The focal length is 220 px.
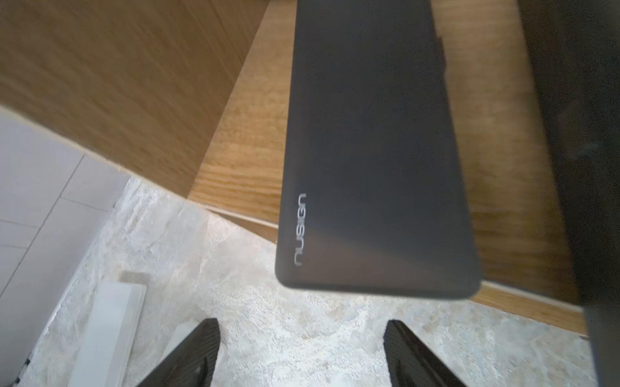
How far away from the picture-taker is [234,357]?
279 millimetres

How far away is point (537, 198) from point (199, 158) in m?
0.182

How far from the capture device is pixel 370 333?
0.242 meters

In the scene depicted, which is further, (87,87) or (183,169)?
(183,169)

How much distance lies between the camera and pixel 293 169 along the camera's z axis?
101mm

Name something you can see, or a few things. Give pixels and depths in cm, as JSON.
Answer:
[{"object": "black case", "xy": [368, 150], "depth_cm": 9.5}]

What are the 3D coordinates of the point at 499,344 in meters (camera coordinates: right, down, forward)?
(0.190, 0.129, 0.208)

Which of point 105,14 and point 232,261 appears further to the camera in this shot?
point 232,261

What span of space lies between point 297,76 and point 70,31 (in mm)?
93

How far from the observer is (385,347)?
0.322 ft

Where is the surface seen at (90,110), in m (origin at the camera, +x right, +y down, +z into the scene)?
(-0.093, -0.037, 0.096)

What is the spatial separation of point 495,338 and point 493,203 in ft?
0.647

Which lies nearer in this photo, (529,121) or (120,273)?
(529,121)

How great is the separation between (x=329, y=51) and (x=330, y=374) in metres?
0.285

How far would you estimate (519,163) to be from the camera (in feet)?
0.321

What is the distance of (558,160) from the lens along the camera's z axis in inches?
3.35

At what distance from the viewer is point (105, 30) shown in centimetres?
9.4

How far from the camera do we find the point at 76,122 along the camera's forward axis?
9.2 centimetres
